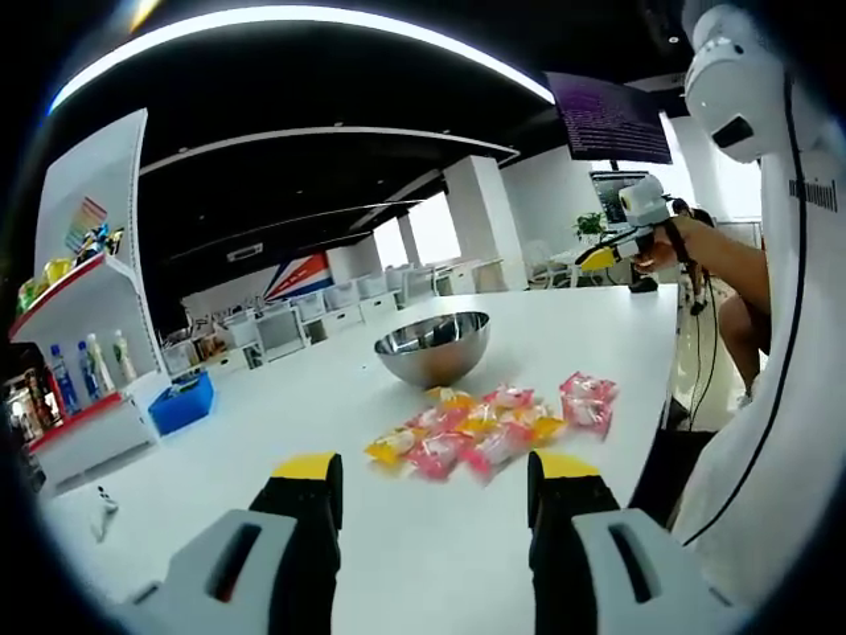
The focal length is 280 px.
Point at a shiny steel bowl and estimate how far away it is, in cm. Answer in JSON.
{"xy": [430, 353], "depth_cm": 37.6}
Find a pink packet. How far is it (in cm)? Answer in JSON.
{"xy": [588, 396], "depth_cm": 28.2}
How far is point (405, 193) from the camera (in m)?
5.106
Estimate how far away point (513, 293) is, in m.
1.108
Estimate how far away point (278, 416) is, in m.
0.481
